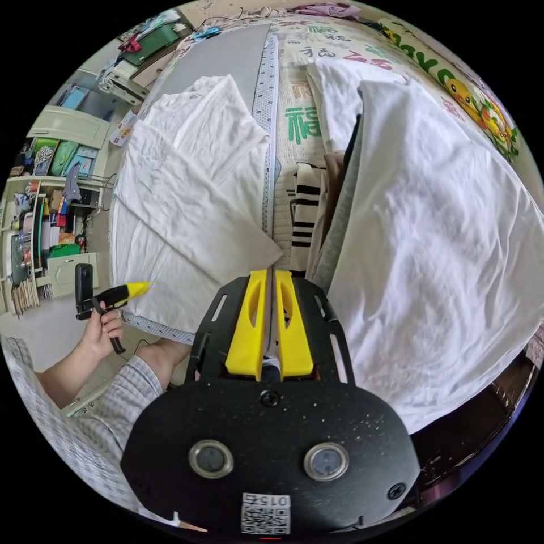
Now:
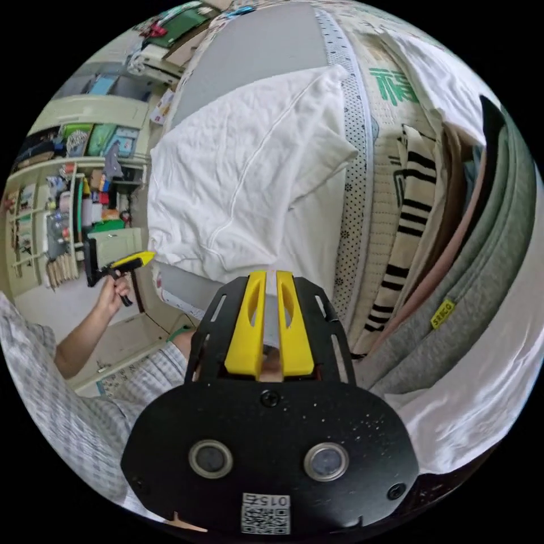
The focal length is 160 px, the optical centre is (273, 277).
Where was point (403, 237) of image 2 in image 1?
[296, 249]
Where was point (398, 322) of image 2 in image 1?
hidden
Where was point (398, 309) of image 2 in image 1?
hidden
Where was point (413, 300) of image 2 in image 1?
hidden
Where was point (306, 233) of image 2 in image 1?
[228, 254]
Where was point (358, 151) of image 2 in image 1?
[262, 191]
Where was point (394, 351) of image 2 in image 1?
hidden
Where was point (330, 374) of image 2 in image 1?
on the gripper
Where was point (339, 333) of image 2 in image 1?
on the gripper
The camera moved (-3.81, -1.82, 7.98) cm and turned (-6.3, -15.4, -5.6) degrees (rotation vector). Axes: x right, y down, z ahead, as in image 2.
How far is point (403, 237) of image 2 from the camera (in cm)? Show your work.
In image 1: (296, 249)
Lens distortion: too large to triangulate
Depth ≈ 13.5 cm
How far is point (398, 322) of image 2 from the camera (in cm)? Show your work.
In image 1: hidden, so can't triangulate
Depth ≈ 14.0 cm
